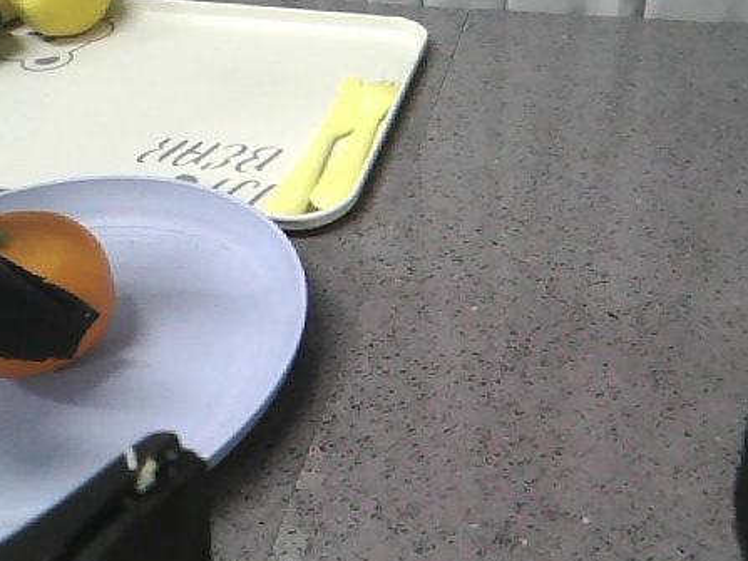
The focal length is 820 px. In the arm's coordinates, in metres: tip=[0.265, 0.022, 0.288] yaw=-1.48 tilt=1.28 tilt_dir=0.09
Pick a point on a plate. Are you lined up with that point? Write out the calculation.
Plate: at (193, 357)
Going straight down, the gripper lands: below the image
Error right in the image: about -0.127 m
Error up in the image: about 0.198 m
Image right, in the arm's axes = (cos(yaw), sin(yaw)) = (cos(-1.48), sin(-1.48)) = (0.091, -0.996)
Image up, in the arm's axes = (-sin(yaw), cos(yaw)) = (0.996, 0.091)
Move = error right * image right + error up * image up = -0.127 * (0.091, -0.996) + 0.198 * (0.996, 0.091) = (0.186, 0.145) m
Goal = tip + move = (0.265, 0.022) + (0.186, 0.145) = (0.451, 0.167) m
Distance to move = sqrt(0.186^2 + 0.145^2) = 0.236 m
Lined up (within 0.02 m)? 0.236 >= 0.02, so no
